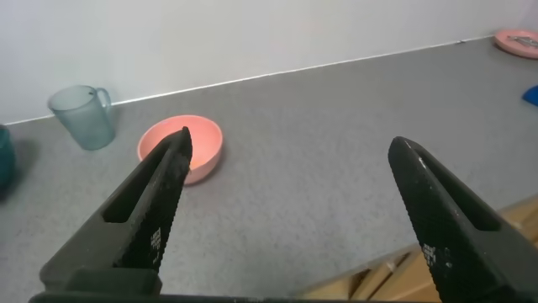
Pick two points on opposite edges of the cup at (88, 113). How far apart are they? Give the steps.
Actual size ≈ 13.2 cm
Edge pixels: (68, 88), (111, 140)
Size in the image = √((111 − 68)² + (140 − 88)²) = 67 px
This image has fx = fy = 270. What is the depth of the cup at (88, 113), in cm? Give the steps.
Distance from the camera = focal length × actual size / size in the image = 270 × 13.2 / 67 = 53.2 cm
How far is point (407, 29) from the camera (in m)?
0.840
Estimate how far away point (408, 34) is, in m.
0.855
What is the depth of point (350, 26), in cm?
77.0
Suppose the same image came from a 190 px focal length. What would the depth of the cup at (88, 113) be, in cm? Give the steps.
Distance from the camera = focal length × actual size / size in the image = 190 × 13.2 / 67 = 37.4 cm
